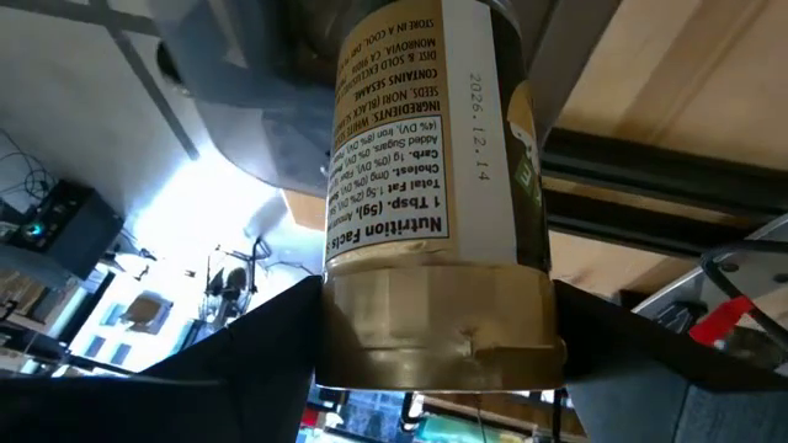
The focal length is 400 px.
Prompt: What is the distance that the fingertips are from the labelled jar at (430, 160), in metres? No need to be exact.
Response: 0.04

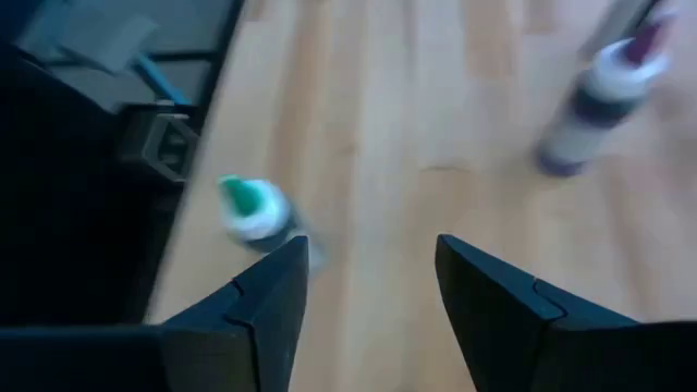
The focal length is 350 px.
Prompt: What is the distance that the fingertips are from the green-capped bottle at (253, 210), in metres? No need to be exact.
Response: 0.08

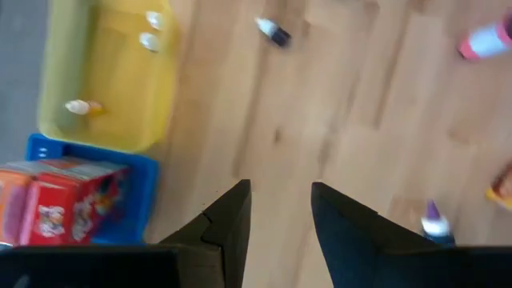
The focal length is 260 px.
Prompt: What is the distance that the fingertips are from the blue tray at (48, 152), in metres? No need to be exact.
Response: 0.34

